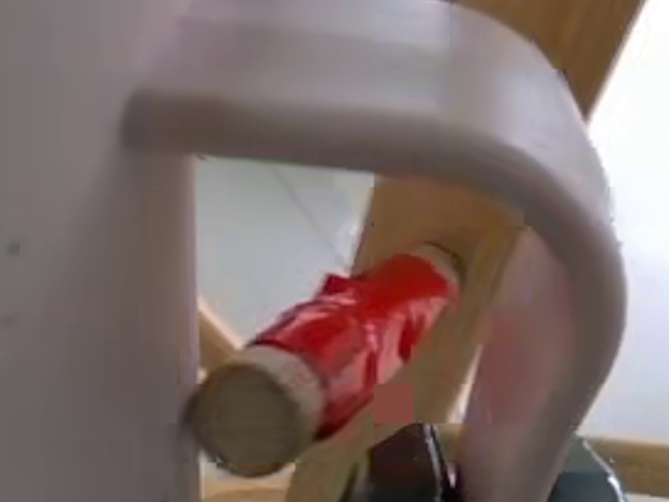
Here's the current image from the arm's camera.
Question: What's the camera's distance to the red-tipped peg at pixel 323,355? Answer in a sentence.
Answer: The red-tipped peg at pixel 323,355 sits about 7.5 cm away.

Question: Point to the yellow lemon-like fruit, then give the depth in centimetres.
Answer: No yellow lemon-like fruit in view, so I can't say.

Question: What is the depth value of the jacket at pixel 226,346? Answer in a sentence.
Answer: I can't see the jacket here.

